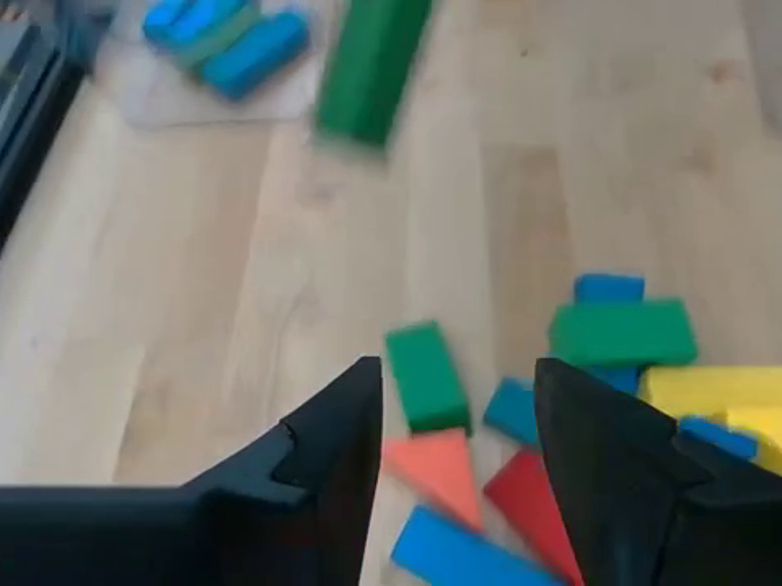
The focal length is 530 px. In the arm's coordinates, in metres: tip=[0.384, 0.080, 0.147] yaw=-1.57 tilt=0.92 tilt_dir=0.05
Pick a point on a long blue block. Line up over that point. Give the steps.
Long blue block: at (443, 552)
Spot straight below the gripper: (456, 507)
Error right in the image ≈ -0.005 m
Error up in the image ≈ -0.015 m
Image right, in the arm's axes = (cos(yaw), sin(yaw)) = (cos(-1.57), sin(-1.57)) = (0.001, -1.000)
Image up, in the arm's axes = (-sin(yaw), cos(yaw)) = (1.000, 0.001)
Move = error right × image right + error up × image up = -0.005 × (0.001, -1.000) + (-0.015) × (1.000, 0.001) = (-0.015, 0.005) m
New position = tip + move = (0.384, 0.080) + (-0.015, 0.005) = (0.369, 0.085) m
Length of the move = √((-0.015)² + 0.005²) = 0.016 m
Lined up already (within 0.02 m)? 0.016 < 0.02, so yes
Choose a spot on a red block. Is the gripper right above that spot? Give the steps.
Red block: at (520, 494)
Spot straight below the gripper: (456, 507)
Error right in the image ≈ 0.029 m
Error up in the image ≈ 0.009 m
Image right, in the arm's axes = (cos(yaw), sin(yaw)) = (cos(-1.57), sin(-1.57)) = (0.001, -1.000)
Image up, in the arm's axes = (-sin(yaw), cos(yaw)) = (1.000, 0.001)
Move = error right × image right + error up × image up = 0.029 × (0.001, -1.000) + 0.009 × (1.000, 0.001) = (0.009, -0.029) m
New position = tip + move = (0.384, 0.080) + (0.009, -0.029) = (0.393, 0.051) m
Length of the move = √(0.009² + (-0.029)²) = 0.030 m
Lined up (within 0.02 m)? 0.030 ≥ 0.02, so no
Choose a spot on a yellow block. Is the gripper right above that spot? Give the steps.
Yellow block: at (683, 389)
Spot straight below the gripper: (456, 507)
Error right in the image ≈ 0.107 m
Error up in the image ≈ 0.051 m
Image right, in the arm's axes = (cos(yaw), sin(yaw)) = (cos(-1.57), sin(-1.57)) = (0.001, -1.000)
Image up, in the arm's axes = (-sin(yaw), cos(yaw)) = (1.000, 0.001)
Move = error right × image right + error up × image up = 0.107 × (0.001, -1.000) + 0.051 × (1.000, 0.001) = (0.051, -0.107) m
New position = tip + move = (0.384, 0.080) + (0.051, -0.107) = (0.435, -0.027) m
Length of the move = √(0.051² + (-0.107)²) = 0.119 m
Lined up (within 0.02 m)? 0.119 ≥ 0.02, so no
